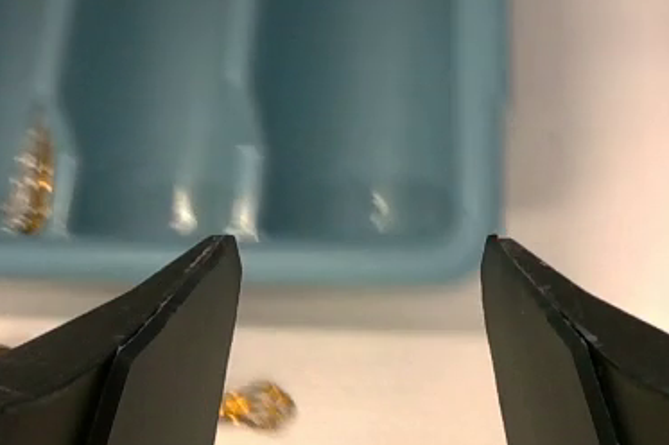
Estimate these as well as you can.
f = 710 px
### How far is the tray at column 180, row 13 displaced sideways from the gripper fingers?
12.0 cm left

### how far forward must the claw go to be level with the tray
29.7 cm

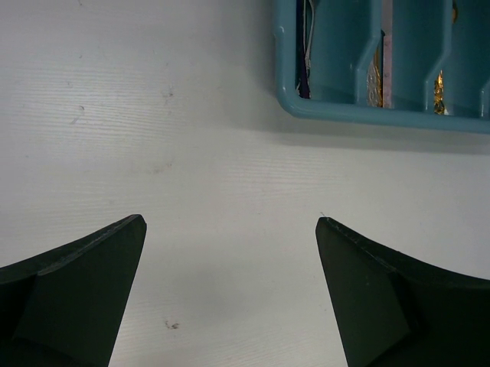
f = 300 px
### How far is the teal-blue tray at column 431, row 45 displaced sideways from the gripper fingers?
26.2 cm right

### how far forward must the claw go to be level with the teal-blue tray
32.6 cm

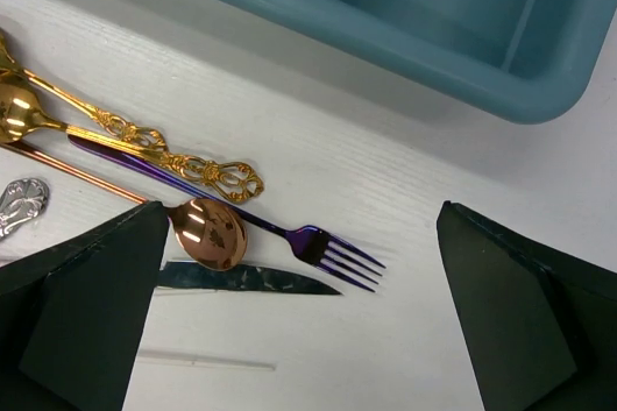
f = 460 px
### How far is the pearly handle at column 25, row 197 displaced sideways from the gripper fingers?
17.3 cm left

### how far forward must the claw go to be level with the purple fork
6.1 cm

